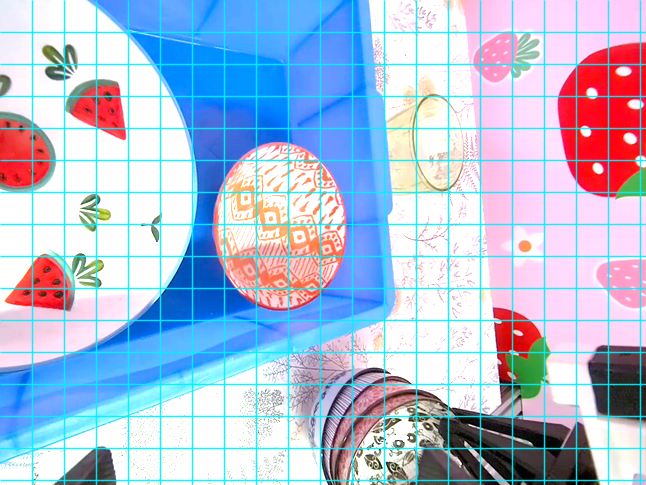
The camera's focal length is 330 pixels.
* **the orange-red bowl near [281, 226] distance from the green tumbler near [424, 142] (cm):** 15
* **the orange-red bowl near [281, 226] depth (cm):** 30
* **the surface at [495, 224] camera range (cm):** 65
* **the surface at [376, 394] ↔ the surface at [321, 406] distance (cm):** 5
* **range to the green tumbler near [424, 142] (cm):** 33
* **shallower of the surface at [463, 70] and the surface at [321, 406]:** surface at [321, 406]
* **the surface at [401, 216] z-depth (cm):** 46
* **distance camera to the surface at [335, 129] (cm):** 30
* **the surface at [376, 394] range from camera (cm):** 28
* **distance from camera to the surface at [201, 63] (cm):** 28
